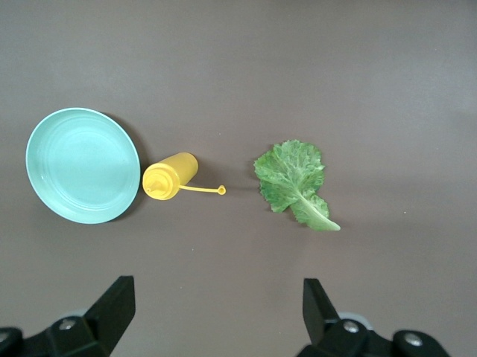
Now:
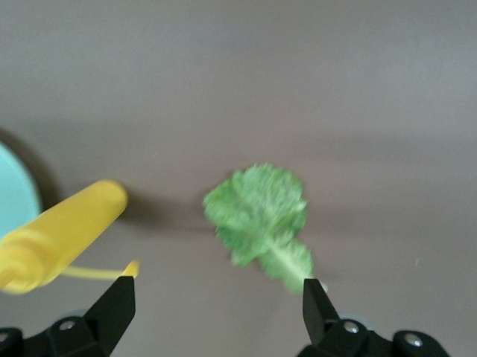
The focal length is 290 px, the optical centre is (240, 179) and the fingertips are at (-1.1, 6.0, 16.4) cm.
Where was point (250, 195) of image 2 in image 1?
[285, 160]
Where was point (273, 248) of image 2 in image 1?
[301, 198]
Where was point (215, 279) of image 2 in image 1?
[258, 226]
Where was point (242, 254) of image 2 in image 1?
[279, 205]
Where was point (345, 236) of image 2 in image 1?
[351, 192]
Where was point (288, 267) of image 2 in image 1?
[313, 211]
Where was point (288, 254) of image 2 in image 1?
[312, 203]
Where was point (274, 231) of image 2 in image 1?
[302, 187]
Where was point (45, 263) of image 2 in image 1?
[173, 182]
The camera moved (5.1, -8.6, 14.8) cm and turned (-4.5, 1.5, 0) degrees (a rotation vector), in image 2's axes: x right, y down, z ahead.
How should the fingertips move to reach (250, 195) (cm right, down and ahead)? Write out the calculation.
Same point in image 1: (285, 160)
Lens distortion: small
Without the rotation = (285, 160) rotated by (4.5, -1.5, 0) degrees = (278, 137)
Parallax in y = 137 - 195 = -58 px
Pixels from centre = 137 - 179 = -42 px
Depth = (focal length × move down - pixels from centre × move ahead) / parallax = (290 × (-8.6) - (-42) × 14.8) / (-58) = (-2494 - (-621.6)) / (-58) = -1872.4 / (-58) = 32.3 cm
Right of the camera = (x - centre x) × depth / focal length = (250 - 240) × 32.3 / 290 = 1.1 cm
Down from the camera = (y - centre y) × depth / focal length = (195 - 179) × 32.3 / 290 = 1.8 cm
Offset = (right, down, depth) - fingertips = (1.1, 1.8, 32.3) - (-1.1, 6.0, 16.4) = (2.2, -4.2, 15.9) cm
Is that point where the fingertips would close? no
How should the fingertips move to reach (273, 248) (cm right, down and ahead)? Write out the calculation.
Same point in image 1: (301, 198)
Lens distortion: small
Without the rotation = (301, 198) rotated by (4.5, -1.5, 0) degrees = (293, 175)
Parallax in y = 175 - 248 = -73 px
Pixels from centre = 175 - 179 = -4 px
Depth = (focal length × move down - pixels from centre × move ahead) / parallax = (290 × (-8.6) - (-4) × 14.8) / (-73) = (-2494 - (-59.2)) / (-73) = -2434.8 / (-73) = 33.4 cm
Right of the camera = (x - centre x) × depth / focal length = (273 - 240) × 33.4 / 290 = 3.8 cm
Down from the camera = (y - centre y) × depth / focal length = (248 - 179) × 33.4 / 290 = 7.9 cm
Offset = (right, down, depth) - fingertips = (3.8, 7.9, 33.4) - (-1.1, 6.0, 16.4) = (4.9, 1.9, 17.0) cm
Is that point where the fingertips would close? no
